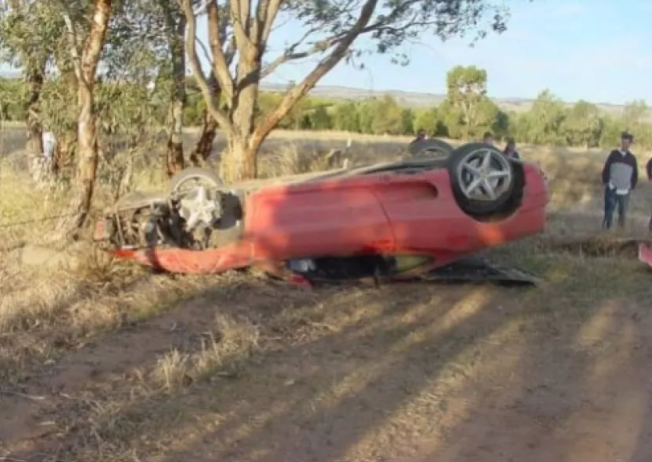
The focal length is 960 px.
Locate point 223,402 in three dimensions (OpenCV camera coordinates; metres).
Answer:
(-0.51, 0.85, 4.78)

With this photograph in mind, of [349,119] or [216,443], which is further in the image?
[349,119]

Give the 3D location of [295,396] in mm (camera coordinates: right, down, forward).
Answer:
(-155, 852, 4938)

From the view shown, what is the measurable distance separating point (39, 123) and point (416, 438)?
727cm

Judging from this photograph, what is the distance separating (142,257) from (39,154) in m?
3.26

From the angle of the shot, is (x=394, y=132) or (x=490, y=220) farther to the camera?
(x=394, y=132)

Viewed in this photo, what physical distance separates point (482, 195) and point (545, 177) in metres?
0.92

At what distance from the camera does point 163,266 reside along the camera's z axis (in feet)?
24.6

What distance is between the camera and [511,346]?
6.11 metres

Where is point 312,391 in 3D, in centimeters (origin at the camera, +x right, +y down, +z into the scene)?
(-7, 84, 504)

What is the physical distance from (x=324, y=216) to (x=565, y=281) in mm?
2245

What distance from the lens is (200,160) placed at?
1319cm

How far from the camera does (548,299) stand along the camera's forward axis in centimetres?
750

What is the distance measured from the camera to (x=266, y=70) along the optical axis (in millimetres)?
11991

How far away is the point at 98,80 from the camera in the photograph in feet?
31.6

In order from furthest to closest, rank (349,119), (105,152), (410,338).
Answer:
(349,119), (105,152), (410,338)

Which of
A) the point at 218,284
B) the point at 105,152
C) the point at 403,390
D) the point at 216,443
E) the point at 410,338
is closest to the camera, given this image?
the point at 216,443

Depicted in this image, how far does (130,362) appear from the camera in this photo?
5.36 m

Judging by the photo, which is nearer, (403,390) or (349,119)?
(403,390)

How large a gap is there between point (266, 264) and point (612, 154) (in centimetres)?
760

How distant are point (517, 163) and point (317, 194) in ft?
5.35

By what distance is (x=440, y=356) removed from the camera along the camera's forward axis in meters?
5.79

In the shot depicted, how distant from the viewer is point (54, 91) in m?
9.70
